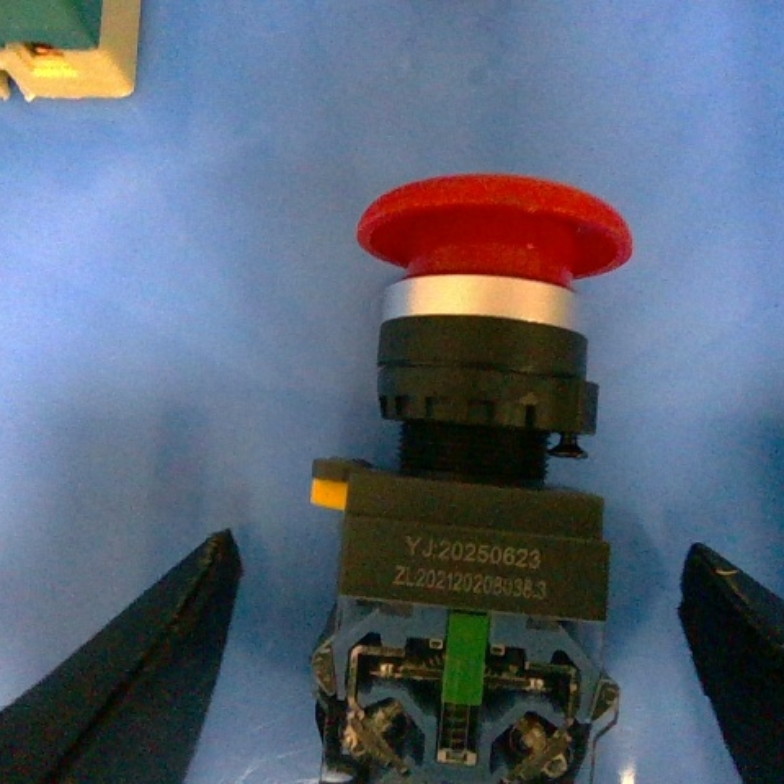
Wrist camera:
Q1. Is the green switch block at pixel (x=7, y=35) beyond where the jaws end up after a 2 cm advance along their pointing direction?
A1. Yep.

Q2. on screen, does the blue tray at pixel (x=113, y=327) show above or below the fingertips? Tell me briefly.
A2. In the 2D image, the blue tray at pixel (x=113, y=327) is above the fingertips.

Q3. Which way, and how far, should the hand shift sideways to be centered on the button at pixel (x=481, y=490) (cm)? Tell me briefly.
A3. Just about 0.2 cm right.

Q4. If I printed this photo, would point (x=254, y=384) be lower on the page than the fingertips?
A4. Nope.

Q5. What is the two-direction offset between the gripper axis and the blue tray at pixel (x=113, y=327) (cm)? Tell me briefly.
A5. Roughly 5.7 cm left and 2.4 cm up.

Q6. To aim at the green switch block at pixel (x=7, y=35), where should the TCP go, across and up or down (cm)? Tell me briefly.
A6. Shift 6.8 cm left and 6.9 cm up.

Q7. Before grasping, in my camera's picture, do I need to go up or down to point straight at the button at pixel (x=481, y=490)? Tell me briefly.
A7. I'd say up.

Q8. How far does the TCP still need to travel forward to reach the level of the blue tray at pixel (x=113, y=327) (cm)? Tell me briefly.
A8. 2.7 cm more.

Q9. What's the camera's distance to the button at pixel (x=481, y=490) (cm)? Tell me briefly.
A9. The button at pixel (x=481, y=490) sits about 7.8 cm away.

